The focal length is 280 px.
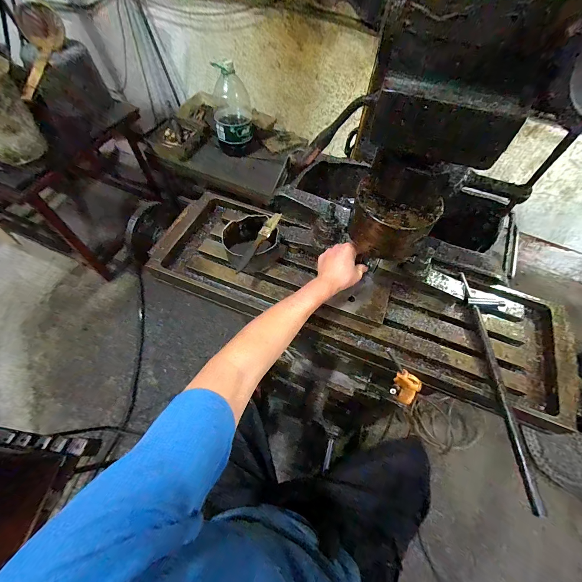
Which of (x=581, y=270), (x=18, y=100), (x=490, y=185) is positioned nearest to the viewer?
(x=490, y=185)

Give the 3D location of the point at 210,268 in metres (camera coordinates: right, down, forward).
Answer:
(-0.169, -0.048, 0.587)

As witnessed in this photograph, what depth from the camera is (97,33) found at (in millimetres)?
1459

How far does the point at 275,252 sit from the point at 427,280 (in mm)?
297

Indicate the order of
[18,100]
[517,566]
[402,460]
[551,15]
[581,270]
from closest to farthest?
1. [551,15]
2. [402,460]
3. [18,100]
4. [517,566]
5. [581,270]

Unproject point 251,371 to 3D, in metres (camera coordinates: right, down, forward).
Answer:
(-0.048, 0.099, 0.345)

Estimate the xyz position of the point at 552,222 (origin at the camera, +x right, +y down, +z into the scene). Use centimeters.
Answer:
(138.4, -36.1, 148.5)

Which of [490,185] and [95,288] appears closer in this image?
[490,185]

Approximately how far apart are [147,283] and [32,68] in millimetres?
894

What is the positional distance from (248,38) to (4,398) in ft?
6.627

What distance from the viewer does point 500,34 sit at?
0.203 m

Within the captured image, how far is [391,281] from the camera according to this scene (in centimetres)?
54.3

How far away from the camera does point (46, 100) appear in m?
1.045

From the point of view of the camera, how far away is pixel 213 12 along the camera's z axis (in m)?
1.384

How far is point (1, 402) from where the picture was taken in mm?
1215

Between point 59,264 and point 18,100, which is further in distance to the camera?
point 59,264

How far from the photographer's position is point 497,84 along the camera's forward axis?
0.723ft

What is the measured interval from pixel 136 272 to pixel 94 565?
1.627m

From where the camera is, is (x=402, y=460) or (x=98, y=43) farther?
(x=98, y=43)

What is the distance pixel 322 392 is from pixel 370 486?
0.192 meters

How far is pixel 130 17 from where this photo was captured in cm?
147.9

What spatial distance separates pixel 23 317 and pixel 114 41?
4.980 ft

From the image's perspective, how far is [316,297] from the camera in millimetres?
438
